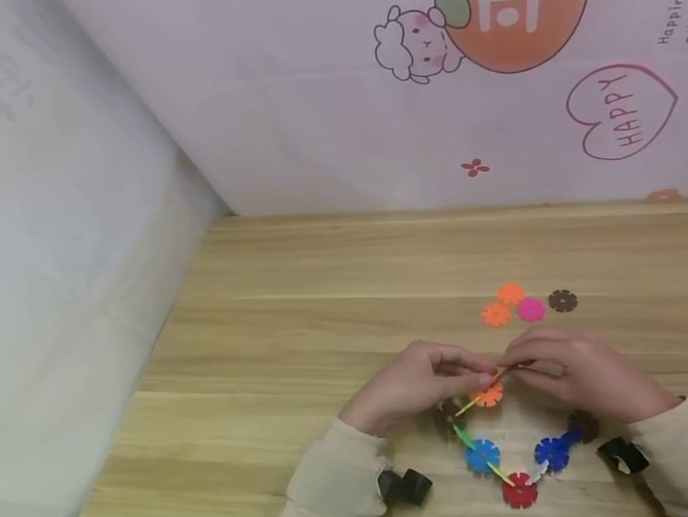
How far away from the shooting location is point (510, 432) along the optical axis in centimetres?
44.6

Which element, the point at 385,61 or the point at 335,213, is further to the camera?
the point at 335,213

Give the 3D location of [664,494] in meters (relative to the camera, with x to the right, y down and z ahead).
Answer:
(0.250, 0.207, 0.327)

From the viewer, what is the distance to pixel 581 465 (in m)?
0.41

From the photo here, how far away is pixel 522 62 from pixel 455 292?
0.937ft

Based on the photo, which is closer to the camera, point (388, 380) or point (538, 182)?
point (388, 380)

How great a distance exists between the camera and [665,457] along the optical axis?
31.5 centimetres

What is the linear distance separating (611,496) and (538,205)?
0.39m

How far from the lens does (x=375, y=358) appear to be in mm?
542

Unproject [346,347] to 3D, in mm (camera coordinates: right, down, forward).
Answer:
(4, 117, 555)

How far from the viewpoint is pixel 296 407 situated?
529 mm

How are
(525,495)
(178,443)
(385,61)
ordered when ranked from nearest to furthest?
(525,495), (385,61), (178,443)

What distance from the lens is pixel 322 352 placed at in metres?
0.56

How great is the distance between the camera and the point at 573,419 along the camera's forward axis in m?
0.42

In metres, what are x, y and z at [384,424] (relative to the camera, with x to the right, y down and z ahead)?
(0.036, 0.162, 0.406)

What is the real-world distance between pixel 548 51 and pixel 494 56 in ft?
0.17

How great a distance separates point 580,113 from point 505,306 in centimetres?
25.2

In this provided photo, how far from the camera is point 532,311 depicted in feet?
1.71

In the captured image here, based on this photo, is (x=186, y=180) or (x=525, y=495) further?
(x=186, y=180)

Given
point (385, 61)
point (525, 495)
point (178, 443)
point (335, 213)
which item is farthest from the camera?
point (335, 213)

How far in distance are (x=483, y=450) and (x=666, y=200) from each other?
0.43 m

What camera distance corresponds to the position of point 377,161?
0.60m

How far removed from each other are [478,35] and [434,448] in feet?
1.46
